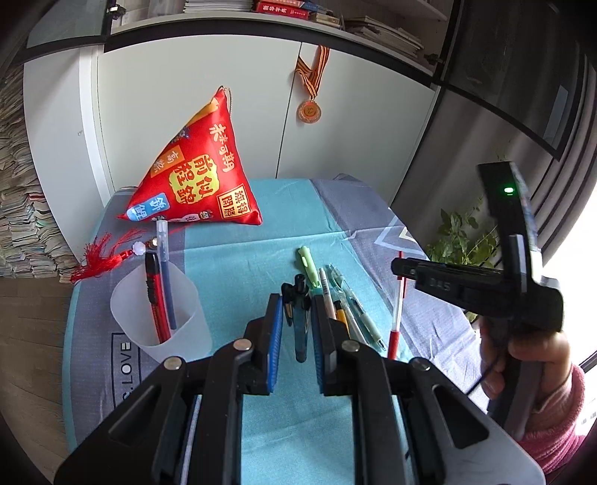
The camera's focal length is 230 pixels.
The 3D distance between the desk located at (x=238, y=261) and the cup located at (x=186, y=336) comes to 0.162m.
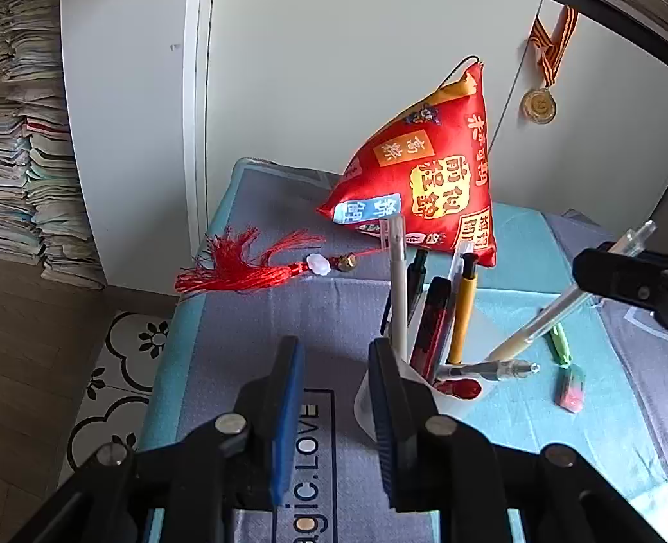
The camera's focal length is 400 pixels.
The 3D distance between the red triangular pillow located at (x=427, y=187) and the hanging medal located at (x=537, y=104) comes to 0.446m.
